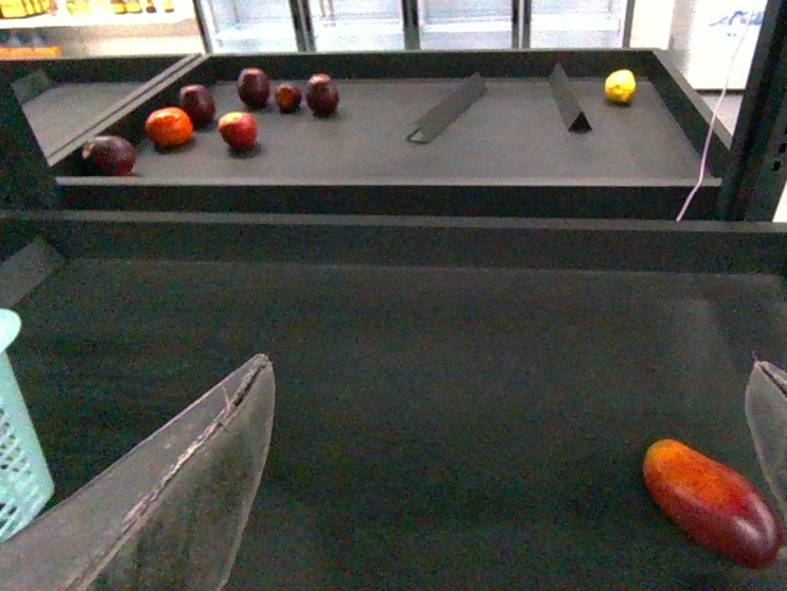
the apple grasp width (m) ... 0.075
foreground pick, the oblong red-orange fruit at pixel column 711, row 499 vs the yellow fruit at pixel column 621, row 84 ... oblong red-orange fruit
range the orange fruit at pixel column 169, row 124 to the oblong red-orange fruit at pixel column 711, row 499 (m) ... 1.183
